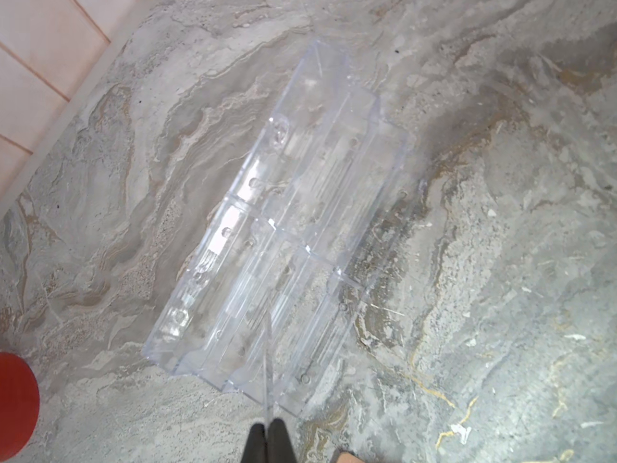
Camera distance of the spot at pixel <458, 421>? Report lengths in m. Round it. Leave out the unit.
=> 0.24
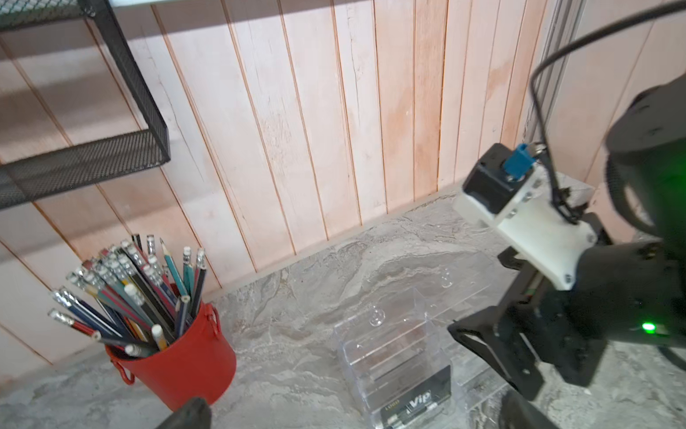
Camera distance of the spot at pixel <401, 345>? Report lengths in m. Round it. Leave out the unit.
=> 0.37
